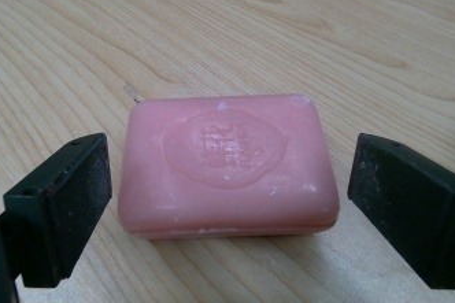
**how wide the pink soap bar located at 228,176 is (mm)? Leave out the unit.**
51

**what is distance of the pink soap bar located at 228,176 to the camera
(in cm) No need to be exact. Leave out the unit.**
10

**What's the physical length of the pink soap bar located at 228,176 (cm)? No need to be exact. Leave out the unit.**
7

